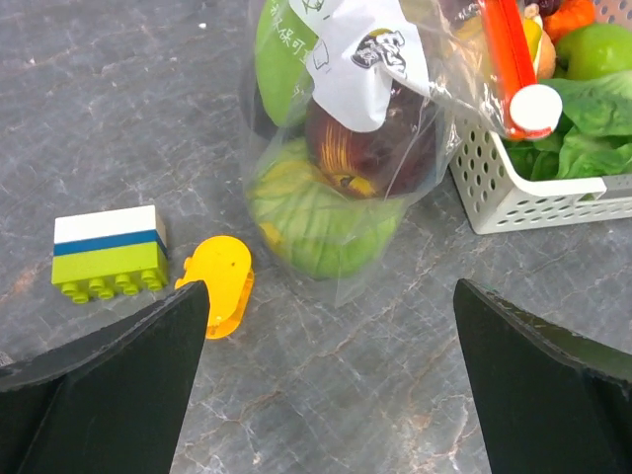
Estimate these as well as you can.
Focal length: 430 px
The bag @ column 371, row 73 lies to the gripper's right.
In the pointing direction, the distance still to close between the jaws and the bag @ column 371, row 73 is seven centimetres.
